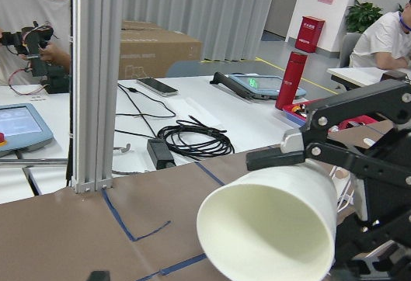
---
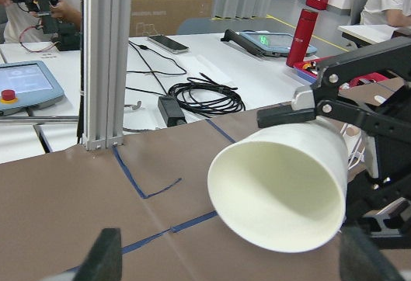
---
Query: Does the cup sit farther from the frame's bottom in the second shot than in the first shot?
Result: yes
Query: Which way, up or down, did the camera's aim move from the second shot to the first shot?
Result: up
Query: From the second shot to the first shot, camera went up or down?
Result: up
